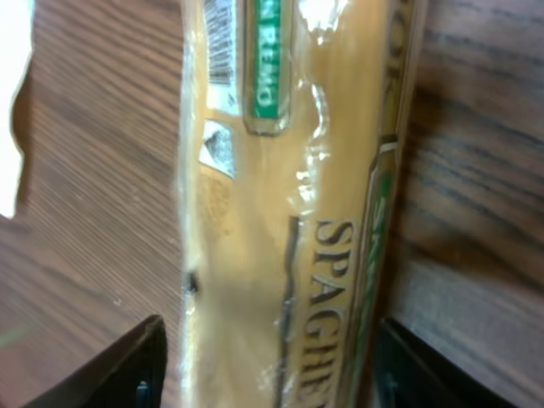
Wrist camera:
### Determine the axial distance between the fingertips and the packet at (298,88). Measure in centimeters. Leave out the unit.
0.9

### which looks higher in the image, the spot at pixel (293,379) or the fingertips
the fingertips

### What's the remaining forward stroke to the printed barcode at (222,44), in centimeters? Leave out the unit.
1.9

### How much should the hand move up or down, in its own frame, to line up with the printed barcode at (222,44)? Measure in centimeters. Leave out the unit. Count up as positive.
6.9

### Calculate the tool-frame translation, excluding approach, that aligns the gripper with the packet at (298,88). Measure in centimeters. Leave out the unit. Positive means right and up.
(0.6, 6.1)

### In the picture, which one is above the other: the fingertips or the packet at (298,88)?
the packet at (298,88)

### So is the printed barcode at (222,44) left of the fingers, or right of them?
left

